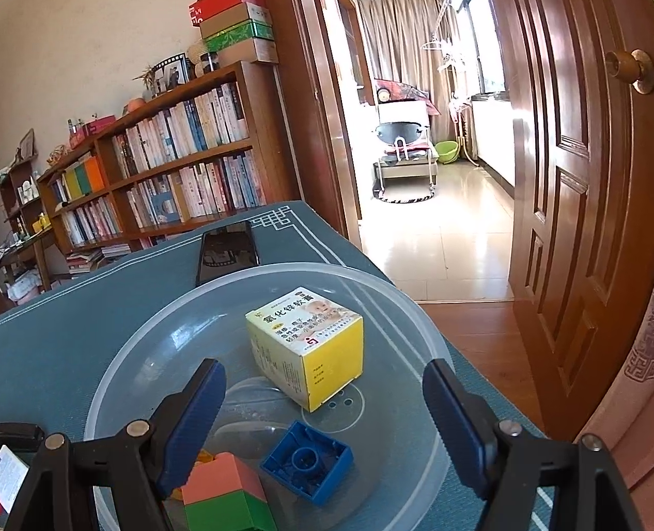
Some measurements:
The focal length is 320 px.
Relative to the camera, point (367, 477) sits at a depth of 5.2 inches.
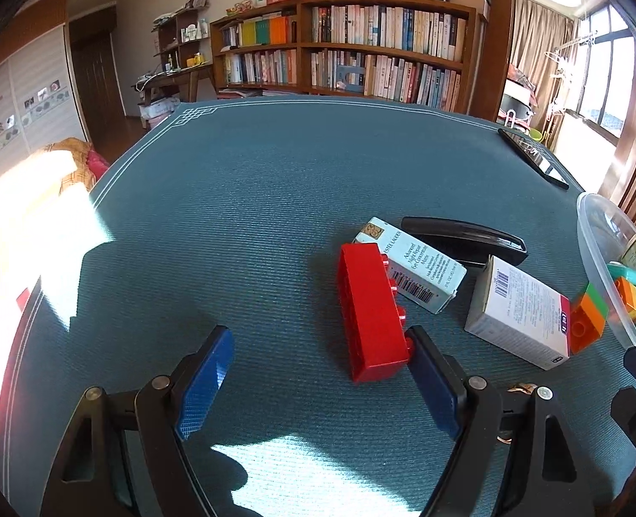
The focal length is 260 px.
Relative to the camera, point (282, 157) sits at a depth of 9.8 inches.
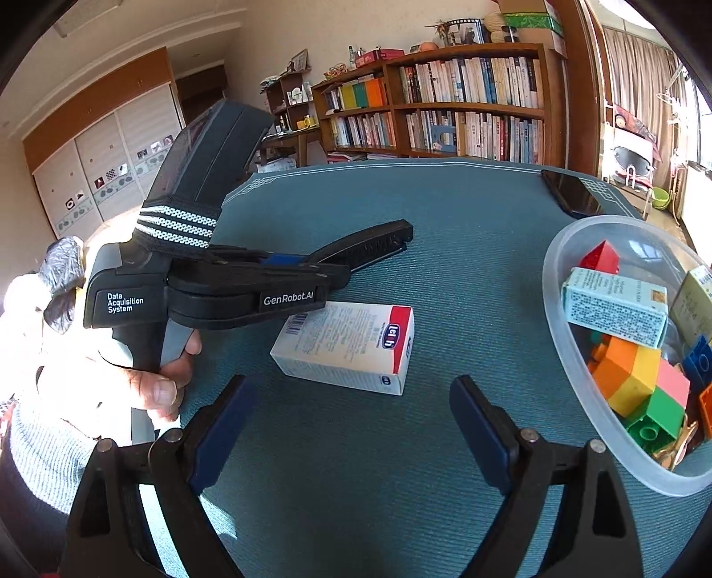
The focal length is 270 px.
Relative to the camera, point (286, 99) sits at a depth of 74.8 inches.
